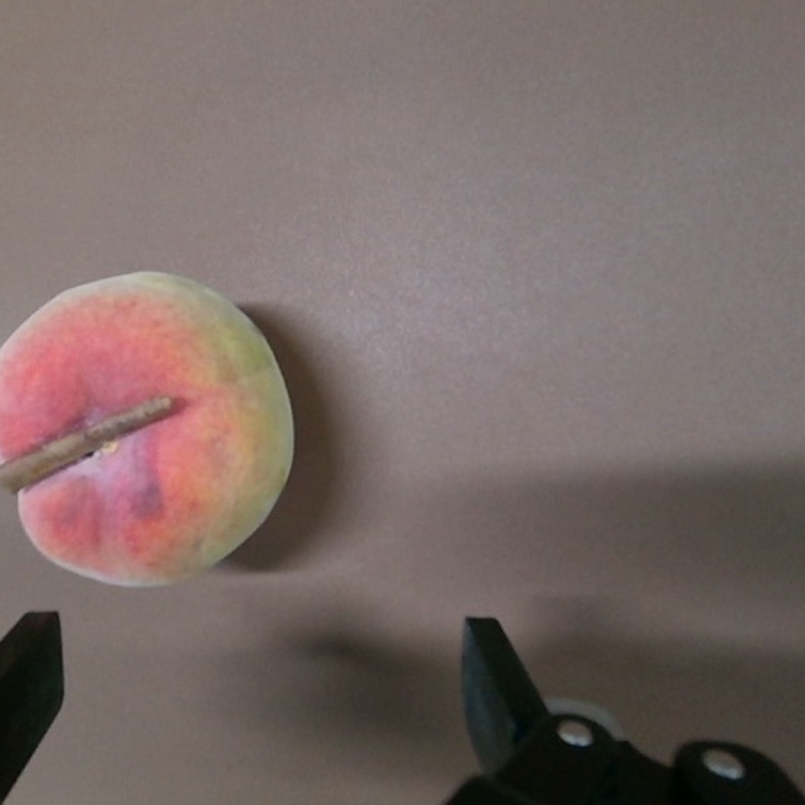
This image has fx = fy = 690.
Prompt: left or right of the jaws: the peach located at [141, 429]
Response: left

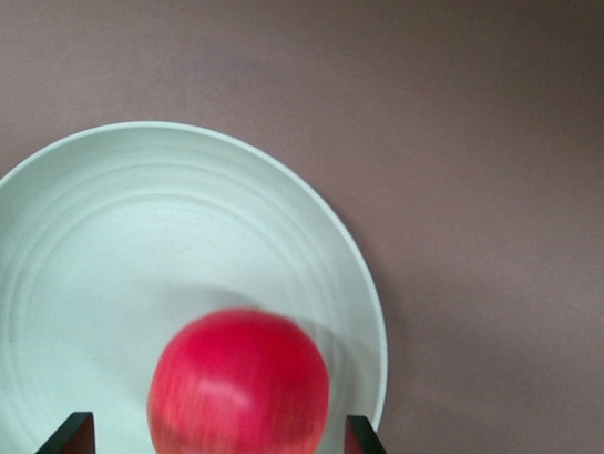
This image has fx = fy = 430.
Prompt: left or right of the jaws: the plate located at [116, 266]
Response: left

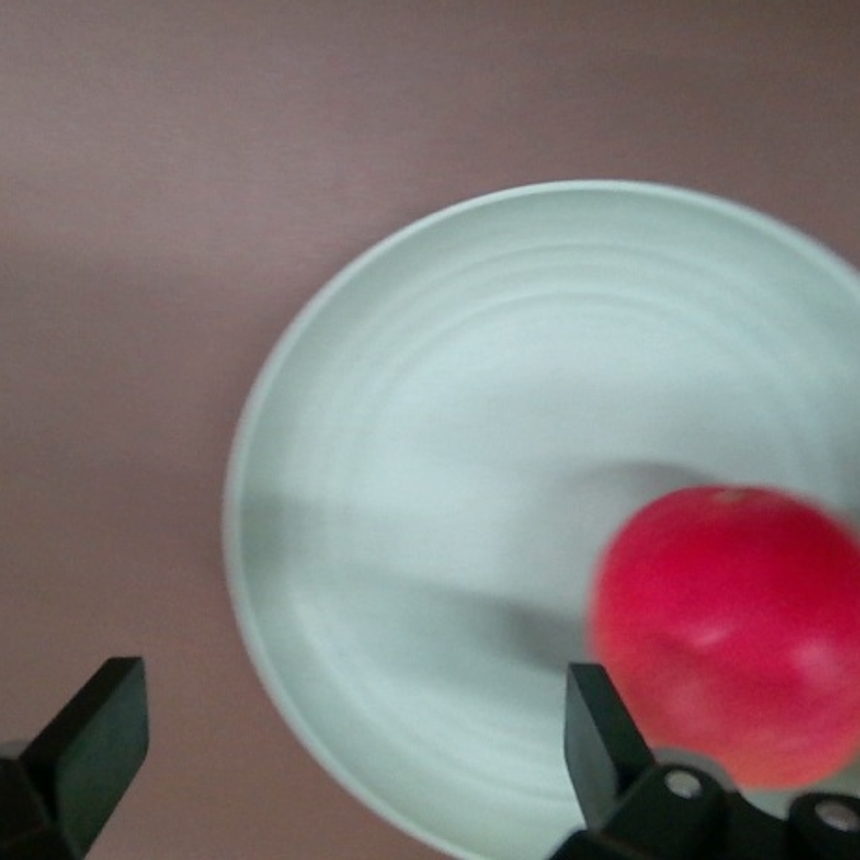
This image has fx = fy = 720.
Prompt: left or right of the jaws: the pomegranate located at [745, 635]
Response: right

